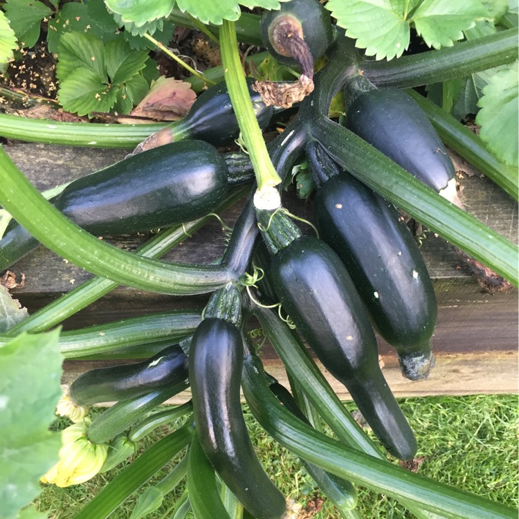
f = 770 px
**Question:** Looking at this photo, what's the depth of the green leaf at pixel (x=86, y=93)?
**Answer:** 71.2 cm

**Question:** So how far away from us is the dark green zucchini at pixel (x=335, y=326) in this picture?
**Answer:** 55.7 cm

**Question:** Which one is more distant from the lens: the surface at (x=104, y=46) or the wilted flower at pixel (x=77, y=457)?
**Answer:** the surface at (x=104, y=46)

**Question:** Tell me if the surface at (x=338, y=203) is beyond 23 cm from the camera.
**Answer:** yes

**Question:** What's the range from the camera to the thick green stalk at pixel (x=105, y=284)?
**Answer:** 61.1 cm

